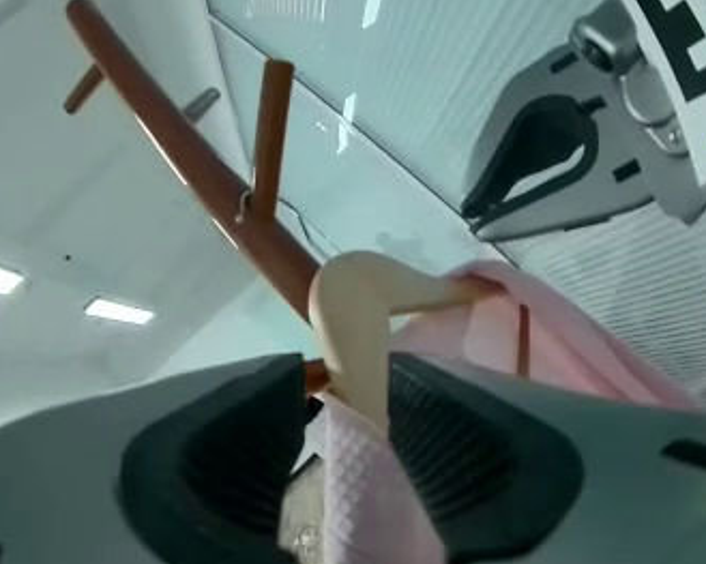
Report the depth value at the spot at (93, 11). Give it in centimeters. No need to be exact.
16
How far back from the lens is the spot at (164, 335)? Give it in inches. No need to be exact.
126
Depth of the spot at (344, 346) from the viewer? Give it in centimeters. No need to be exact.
15
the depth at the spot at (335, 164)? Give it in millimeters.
985
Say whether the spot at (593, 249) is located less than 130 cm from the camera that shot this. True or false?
true
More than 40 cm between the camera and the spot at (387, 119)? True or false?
true
